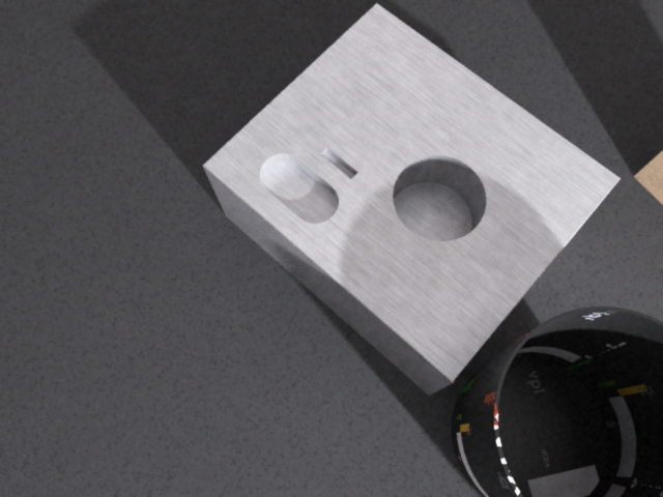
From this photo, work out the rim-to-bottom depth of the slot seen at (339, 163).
0.006 metres

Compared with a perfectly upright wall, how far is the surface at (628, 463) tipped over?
3°

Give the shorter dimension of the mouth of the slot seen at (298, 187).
0.022 metres

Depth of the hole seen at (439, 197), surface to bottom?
0.030 metres

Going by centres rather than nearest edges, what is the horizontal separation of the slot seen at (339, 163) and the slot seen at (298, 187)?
0.023 metres

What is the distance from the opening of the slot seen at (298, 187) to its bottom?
0.008 metres

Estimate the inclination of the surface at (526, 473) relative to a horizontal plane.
0°

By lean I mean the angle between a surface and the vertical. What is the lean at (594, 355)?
3°

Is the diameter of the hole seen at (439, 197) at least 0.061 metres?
No

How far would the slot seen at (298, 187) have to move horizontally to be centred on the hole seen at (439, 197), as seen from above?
0.066 metres

